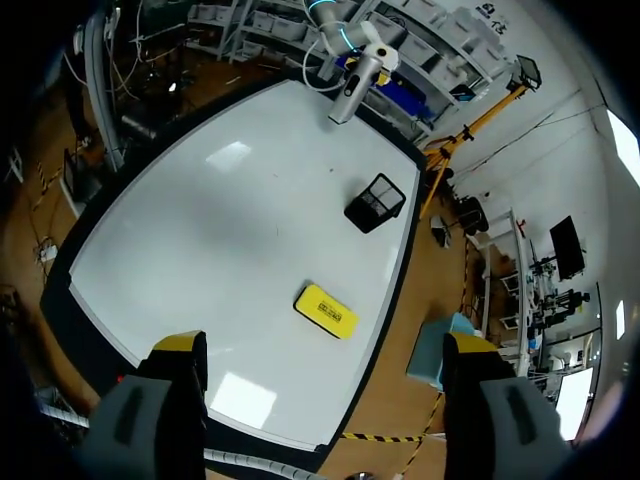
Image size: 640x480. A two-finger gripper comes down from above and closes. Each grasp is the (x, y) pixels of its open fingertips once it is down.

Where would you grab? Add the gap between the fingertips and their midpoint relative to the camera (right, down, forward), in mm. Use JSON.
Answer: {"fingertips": [[313, 331], [335, 297]], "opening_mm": 74, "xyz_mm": [0, 120, 354]}

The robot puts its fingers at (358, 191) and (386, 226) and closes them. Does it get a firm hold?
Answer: Yes

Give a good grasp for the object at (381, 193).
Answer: [[356, 196], [391, 223]]

